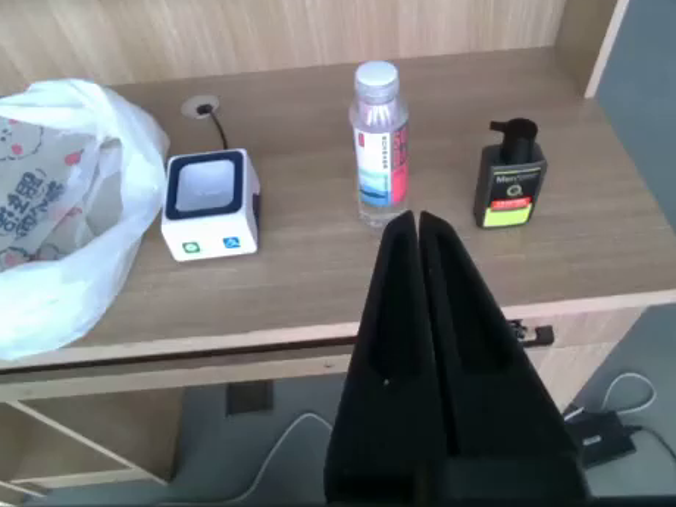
What's the z-distance of the counter at x=612, y=241 from the camera?
1) 27.2 centimetres
2) 13.8 centimetres
3) 105.5 centimetres
4) 53.6 centimetres
4

At what distance from the camera does the scanner at x=209, y=203 appear?
1) 56.1 centimetres
2) 112.3 centimetres
1

From this vantage point, how far off is the spot at x=185, y=269?
1) 33.2 centimetres
2) 57.8 centimetres
2

Which one's further back, the spot at x=68, y=470 or the spot at x=288, y=356?
1) the spot at x=68, y=470
2) the spot at x=288, y=356
1

Measure how far the scanner at x=209, y=203 and the counter at x=612, y=241 are from each other.
1) 101.4 centimetres
2) 219.3 centimetres
3) 21.7 centimetres
4) 46.9 centimetres
4

